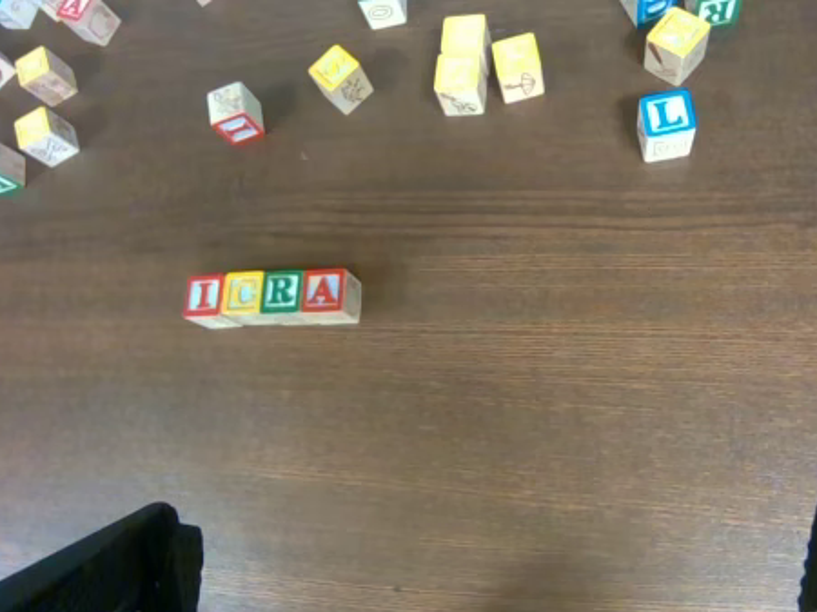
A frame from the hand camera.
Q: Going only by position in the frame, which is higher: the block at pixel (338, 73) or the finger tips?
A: The block at pixel (338, 73) is higher in the frame.
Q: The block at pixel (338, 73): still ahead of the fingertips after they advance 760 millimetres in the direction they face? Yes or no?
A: No.
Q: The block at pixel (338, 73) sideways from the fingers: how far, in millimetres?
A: That's 103 millimetres left.
